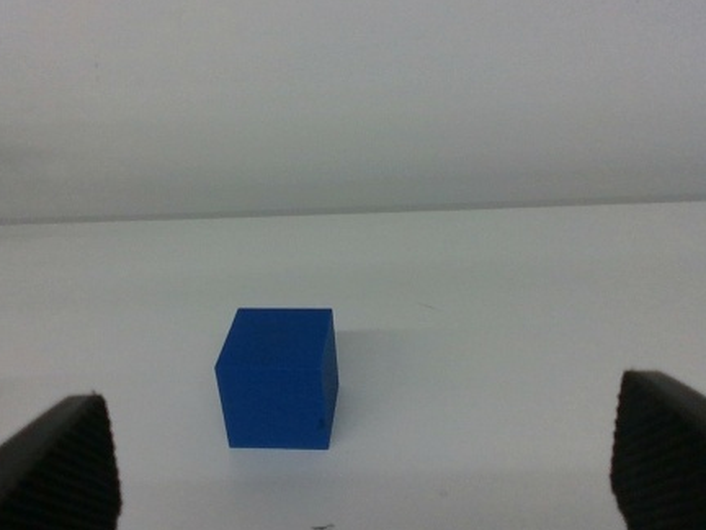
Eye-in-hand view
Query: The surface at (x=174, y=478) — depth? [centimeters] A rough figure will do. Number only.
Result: 35
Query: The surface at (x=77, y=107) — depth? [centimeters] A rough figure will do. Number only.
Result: 62
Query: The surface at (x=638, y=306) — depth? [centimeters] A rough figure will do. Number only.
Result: 47
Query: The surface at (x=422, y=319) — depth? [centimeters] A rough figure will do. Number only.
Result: 46
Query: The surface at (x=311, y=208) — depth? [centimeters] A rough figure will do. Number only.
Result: 67
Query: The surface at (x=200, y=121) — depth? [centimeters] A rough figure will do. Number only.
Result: 62
